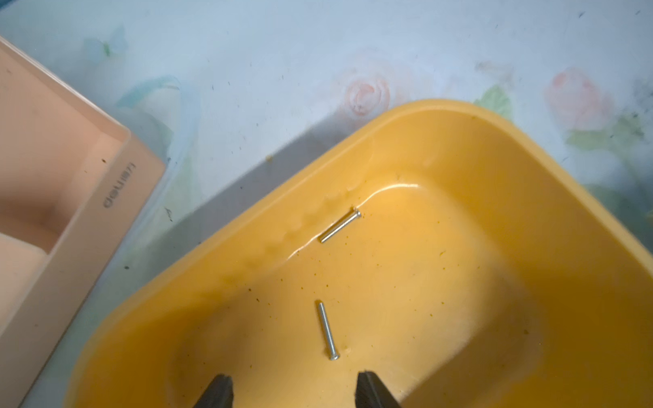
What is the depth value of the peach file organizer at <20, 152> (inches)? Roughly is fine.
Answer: I'd say 6 in.
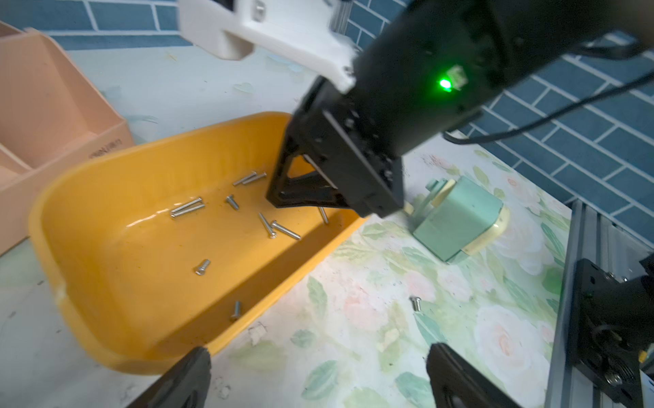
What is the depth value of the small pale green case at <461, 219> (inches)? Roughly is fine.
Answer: I'd say 10 in.
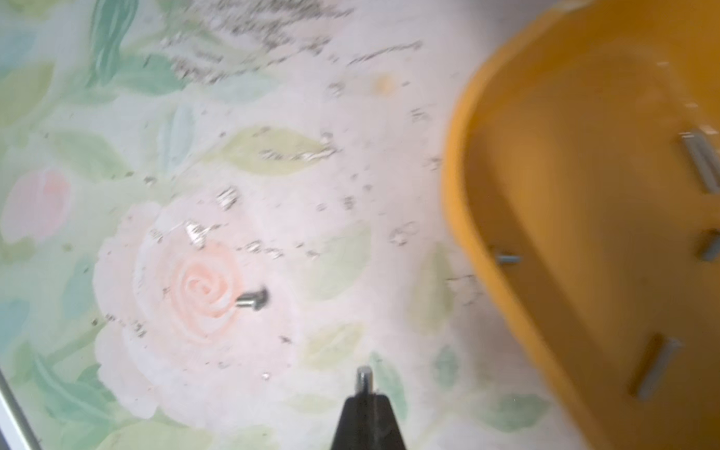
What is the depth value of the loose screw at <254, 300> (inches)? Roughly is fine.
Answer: I'd say 7 in.
